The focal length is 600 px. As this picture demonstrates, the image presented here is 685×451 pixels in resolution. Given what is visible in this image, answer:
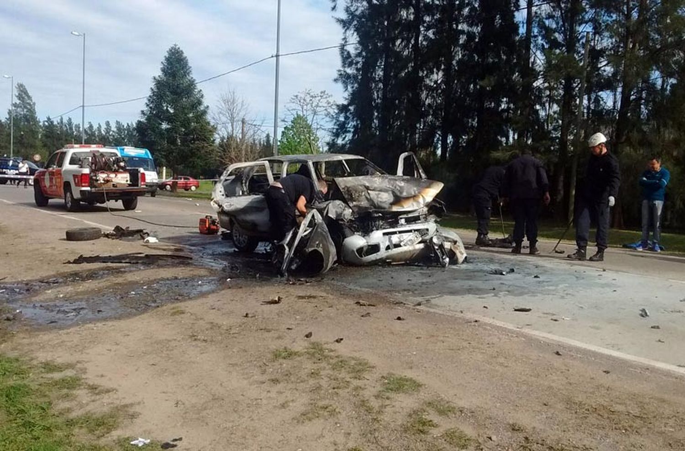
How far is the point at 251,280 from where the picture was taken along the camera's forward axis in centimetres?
814

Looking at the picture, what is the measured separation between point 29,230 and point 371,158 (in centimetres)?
1536

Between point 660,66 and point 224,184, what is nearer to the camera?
point 224,184

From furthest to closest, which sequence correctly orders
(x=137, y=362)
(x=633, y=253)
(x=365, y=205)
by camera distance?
1. (x=633, y=253)
2. (x=365, y=205)
3. (x=137, y=362)

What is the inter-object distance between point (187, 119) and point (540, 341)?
47636mm

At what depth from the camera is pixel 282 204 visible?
853cm

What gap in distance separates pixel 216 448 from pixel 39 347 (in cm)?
273

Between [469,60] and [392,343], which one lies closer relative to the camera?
[392,343]

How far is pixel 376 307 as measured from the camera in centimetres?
639

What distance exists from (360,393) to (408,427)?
0.59 metres

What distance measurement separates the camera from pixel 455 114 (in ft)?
80.0

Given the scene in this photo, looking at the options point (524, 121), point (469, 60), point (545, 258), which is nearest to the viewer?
point (545, 258)

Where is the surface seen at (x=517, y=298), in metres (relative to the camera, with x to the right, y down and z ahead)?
(1.95, 0.81, 6.72)

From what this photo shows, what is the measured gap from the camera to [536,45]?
71.1ft

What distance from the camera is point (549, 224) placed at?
68.3 ft

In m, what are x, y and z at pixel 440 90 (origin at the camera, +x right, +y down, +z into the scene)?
(4.12, -5.67, 25.27)

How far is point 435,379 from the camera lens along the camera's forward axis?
166 inches

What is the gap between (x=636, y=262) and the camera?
1010cm

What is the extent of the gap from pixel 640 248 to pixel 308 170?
24.4 feet

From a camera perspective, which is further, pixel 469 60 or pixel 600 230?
pixel 469 60

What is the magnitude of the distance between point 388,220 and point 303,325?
10.3 feet

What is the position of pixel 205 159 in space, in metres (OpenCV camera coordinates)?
(-11.45, -5.47, 50.38)

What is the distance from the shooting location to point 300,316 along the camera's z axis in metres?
6.10
